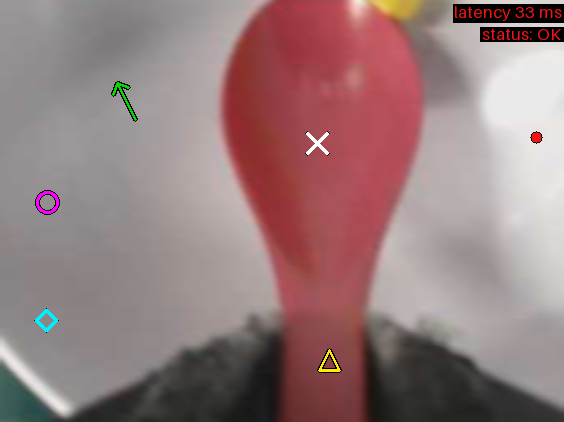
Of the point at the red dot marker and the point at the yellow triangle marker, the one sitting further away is the point at the red dot marker.
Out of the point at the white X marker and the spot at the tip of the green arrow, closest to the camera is the point at the white X marker.
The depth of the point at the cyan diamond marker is 19 cm.
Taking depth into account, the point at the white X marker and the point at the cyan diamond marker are 6 cm apart.
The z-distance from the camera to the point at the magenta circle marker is 21 cm.
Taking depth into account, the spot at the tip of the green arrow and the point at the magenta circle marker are 3 cm apart.
